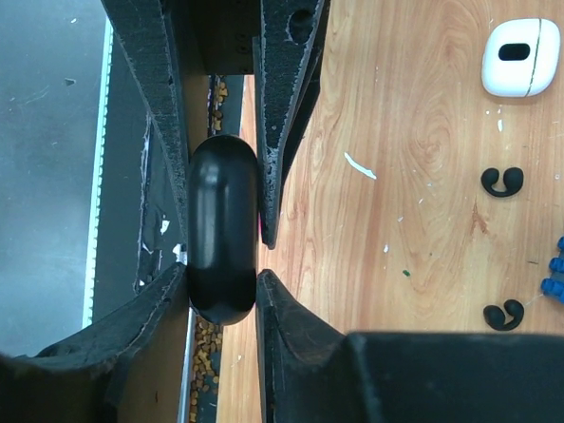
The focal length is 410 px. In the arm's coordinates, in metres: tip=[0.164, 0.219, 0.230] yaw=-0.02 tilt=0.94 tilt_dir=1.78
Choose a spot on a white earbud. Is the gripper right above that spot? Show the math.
White earbud: at (518, 57)
Spot straight below the gripper: (221, 275)
Offset right in the image ≈ 0.153 m
Offset up in the image ≈ 0.139 m
Image right, in the arm's axes = (cos(yaw), sin(yaw)) = (cos(-0.02), sin(-0.02)) = (1.000, -0.020)
Image up, in the arm's axes = (-sin(yaw), cos(yaw)) = (0.020, 1.000)
Move = offset right · image right + offset up · image up = 0.153 · (1.000, -0.020) + 0.139 · (0.020, 1.000) = (0.156, 0.136) m
Goal = tip + move = (0.164, 0.219) + (0.156, 0.136) = (0.320, 0.355) m
Distance to move = √(0.156² + 0.136²) = 0.207 m
Lined up (within 0.02 m)? 0.207 ≥ 0.02, so no
